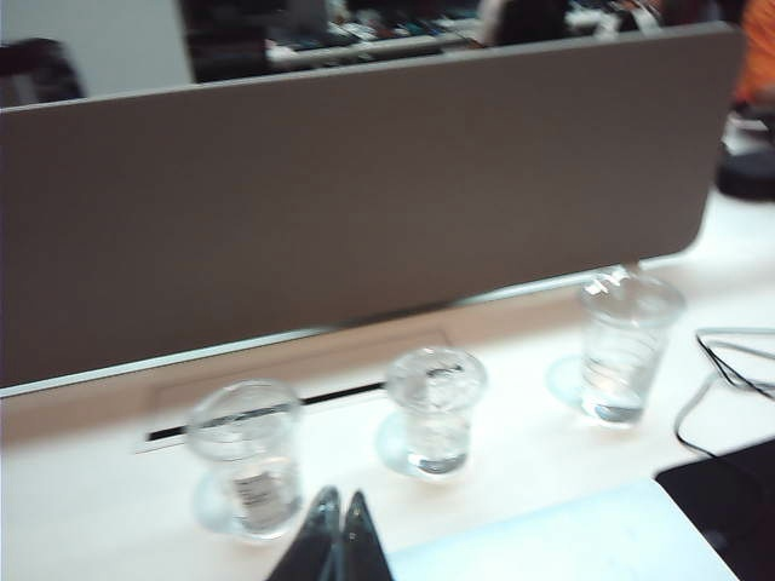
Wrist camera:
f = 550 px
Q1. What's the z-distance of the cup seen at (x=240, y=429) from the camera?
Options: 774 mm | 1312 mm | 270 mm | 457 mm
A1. 457 mm

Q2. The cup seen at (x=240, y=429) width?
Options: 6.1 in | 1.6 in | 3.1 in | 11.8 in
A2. 3.1 in

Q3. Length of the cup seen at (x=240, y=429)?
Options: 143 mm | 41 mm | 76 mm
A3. 143 mm

